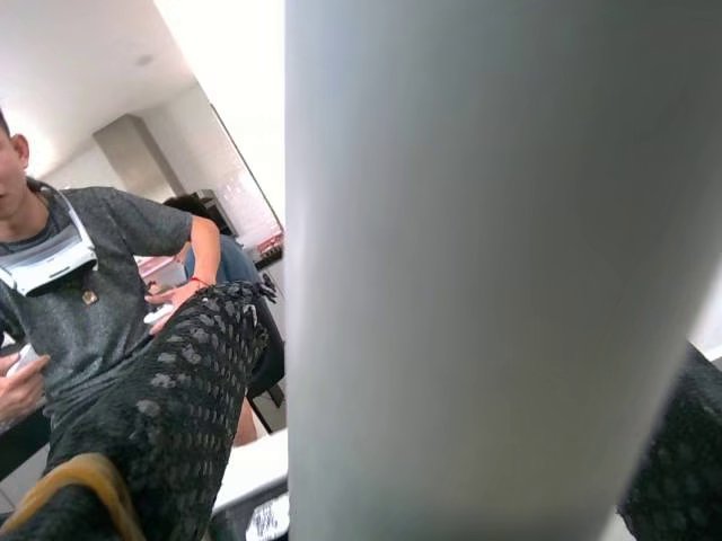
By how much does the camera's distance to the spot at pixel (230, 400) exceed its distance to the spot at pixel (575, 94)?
33 mm
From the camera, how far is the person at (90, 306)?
1011 mm
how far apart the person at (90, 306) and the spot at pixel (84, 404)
214 mm
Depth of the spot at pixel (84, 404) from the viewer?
987 mm
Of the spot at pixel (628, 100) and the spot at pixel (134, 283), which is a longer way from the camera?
The spot at pixel (134, 283)
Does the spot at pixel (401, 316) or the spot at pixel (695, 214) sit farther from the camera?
The spot at pixel (401, 316)
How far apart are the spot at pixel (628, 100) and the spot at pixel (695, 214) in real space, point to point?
16 mm
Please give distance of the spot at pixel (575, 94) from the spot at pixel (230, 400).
63 mm
